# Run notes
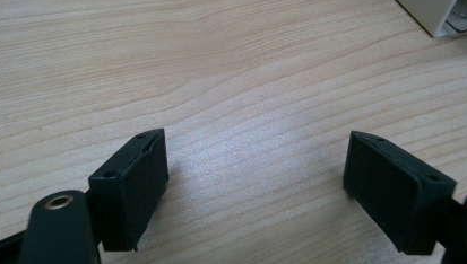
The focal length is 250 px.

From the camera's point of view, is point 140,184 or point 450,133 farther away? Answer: point 450,133
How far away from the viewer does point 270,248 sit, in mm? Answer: 92mm
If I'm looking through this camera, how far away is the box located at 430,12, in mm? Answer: 144mm
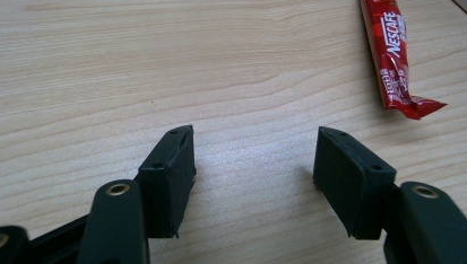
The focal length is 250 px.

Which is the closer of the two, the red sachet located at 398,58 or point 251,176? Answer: point 251,176
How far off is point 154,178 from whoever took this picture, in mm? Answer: 66mm
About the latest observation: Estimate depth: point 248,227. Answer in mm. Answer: 98mm
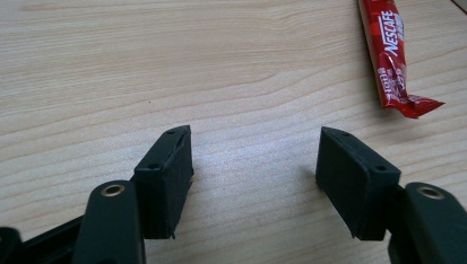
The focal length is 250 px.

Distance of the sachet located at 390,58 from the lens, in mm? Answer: 132mm
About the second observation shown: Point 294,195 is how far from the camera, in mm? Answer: 106mm
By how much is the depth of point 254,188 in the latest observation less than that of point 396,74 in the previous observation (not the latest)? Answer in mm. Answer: 21mm
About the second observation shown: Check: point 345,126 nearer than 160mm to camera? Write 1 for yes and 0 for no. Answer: 1
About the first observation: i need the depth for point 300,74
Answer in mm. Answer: 134mm
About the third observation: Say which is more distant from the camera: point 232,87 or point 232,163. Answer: point 232,87
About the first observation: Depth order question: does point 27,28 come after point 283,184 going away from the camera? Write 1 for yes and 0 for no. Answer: 1
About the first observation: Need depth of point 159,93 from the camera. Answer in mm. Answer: 126mm
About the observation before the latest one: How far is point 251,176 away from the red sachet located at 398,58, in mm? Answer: 103mm
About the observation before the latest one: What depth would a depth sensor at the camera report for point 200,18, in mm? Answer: 165mm
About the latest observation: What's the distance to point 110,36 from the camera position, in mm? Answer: 153mm
